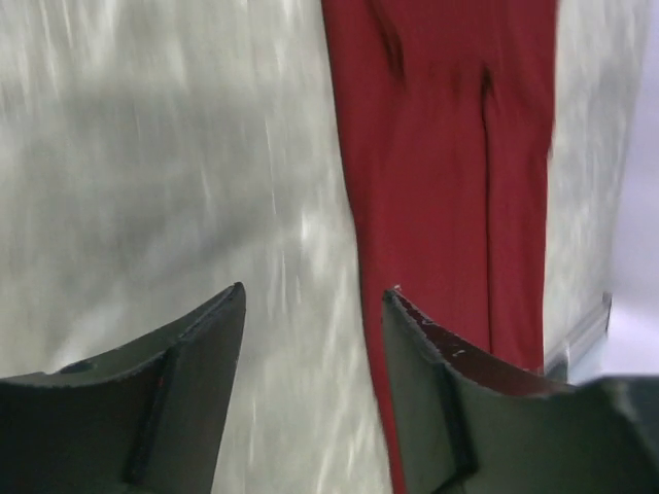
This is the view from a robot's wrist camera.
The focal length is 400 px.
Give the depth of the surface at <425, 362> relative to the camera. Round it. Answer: That's 3in.
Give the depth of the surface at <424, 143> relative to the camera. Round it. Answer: That's 11in.
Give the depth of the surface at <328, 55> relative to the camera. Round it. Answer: That's 8in.
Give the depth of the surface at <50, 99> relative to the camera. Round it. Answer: That's 6in.
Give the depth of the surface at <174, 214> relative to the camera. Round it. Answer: That's 7in.
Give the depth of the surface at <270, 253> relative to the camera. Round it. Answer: That's 9in.
